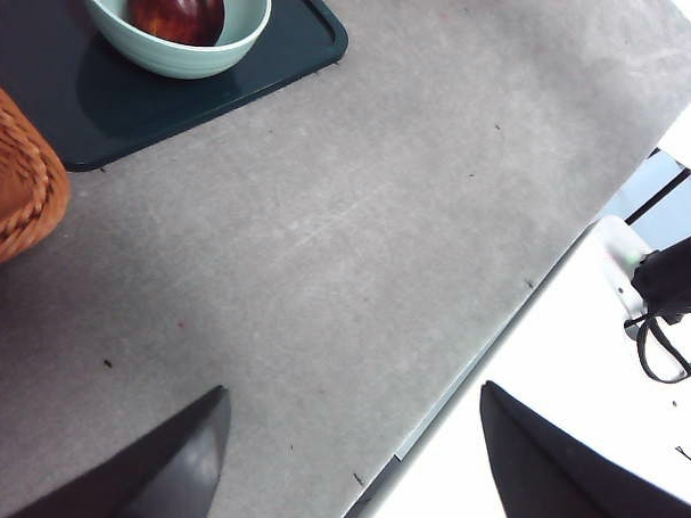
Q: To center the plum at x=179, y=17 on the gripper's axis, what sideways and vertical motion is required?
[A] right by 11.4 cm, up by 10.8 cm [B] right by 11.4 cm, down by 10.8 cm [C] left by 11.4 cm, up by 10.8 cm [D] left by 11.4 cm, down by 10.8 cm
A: [C]
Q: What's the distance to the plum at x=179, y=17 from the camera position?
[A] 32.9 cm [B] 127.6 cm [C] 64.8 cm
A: [A]
